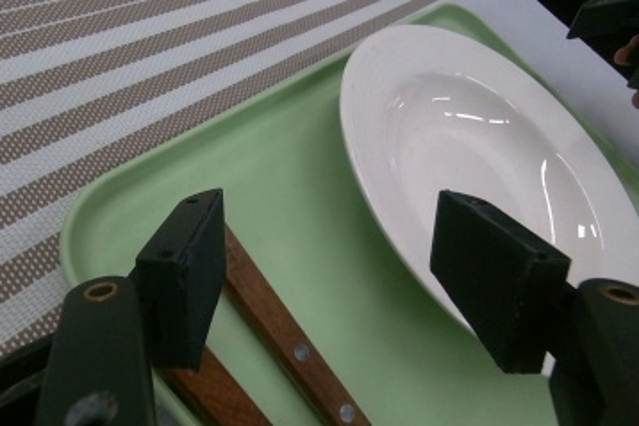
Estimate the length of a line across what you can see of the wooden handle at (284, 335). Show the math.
Physical size ≈ 1.3 cm
Edges: (271, 346), (298, 326)
Apparent size = √((298 - 271)² + (346 - 326)²) = 34 px
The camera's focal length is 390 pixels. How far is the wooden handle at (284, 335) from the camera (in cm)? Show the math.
Distance from the camera = focal length × physical size / apparent size = 390 × 1.3 / 34 = 14.9 cm
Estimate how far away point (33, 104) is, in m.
0.161
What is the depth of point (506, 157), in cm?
25.9
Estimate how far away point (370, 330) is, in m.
0.173
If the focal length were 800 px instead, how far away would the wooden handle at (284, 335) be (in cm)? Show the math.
Distance from the camera = focal length × physical size / apparent size = 800 × 1.3 / 34 = 30.6 cm
